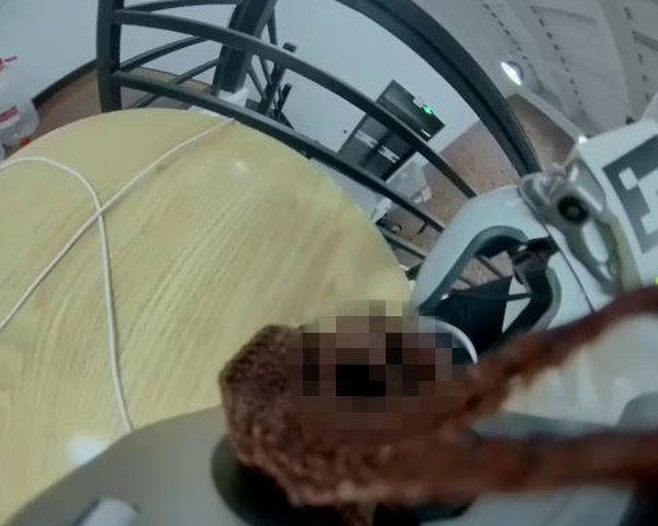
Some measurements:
The surface at (x=191, y=222) is at a depth of 6.4 inches.
Of the surface at (x=172, y=283) and the surface at (x=407, y=189), the lower depth value goes to the surface at (x=172, y=283).
The range from the camera to the surface at (x=420, y=95) is 121.3 inches.
The depth of the surface at (x=264, y=213) is 8.0 inches.
In the real scene, the surface at (x=210, y=151) and the surface at (x=264, y=213) are separated by 3.9 inches, point to point.
Looking at the surface at (x=149, y=278) and the surface at (x=210, y=151), the one further back is the surface at (x=210, y=151).
The distance separating the surface at (x=407, y=189) and the surface at (x=420, y=95) is roughly 72.0 inches.
